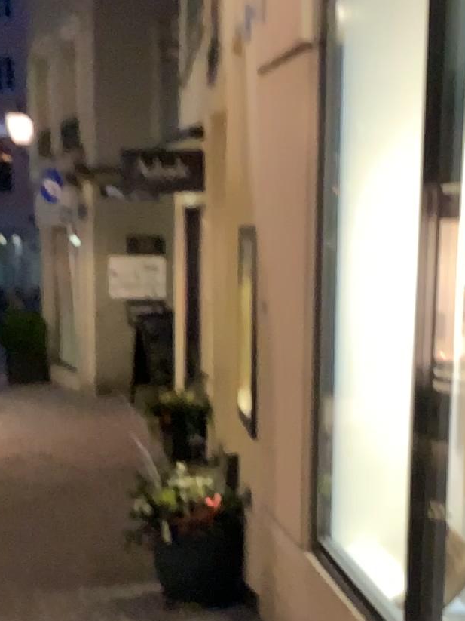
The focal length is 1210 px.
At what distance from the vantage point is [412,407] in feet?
10.3

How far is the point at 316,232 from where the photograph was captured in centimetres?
436

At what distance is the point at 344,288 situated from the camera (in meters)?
4.32

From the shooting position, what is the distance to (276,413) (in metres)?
4.22

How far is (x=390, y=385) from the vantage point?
4186 millimetres

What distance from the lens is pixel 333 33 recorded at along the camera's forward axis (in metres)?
4.35
